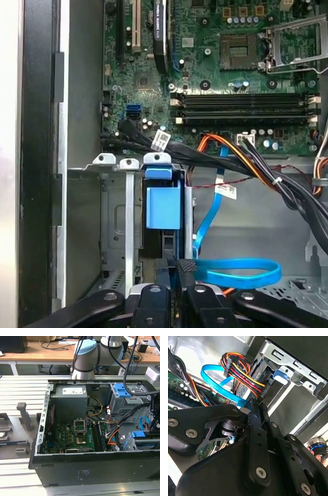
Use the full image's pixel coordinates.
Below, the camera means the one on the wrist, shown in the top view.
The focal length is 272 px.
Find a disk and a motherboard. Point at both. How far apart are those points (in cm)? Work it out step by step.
Disk: pixel (162, 208), depth ≈ 16.9 cm
Motherboard: pixel (238, 69), depth ≈ 30.8 cm
Offset across the image ≈ 16.4 cm
Depth offset = 30.8 - 16.9 = 13.9 cm
Straight-line distance = √(offset across the image² + depth offset²) = √(16.4² + 13.9²) = 21.5 cm
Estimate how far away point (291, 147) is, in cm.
30.0
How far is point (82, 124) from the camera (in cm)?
22.7
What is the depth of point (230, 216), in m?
0.322
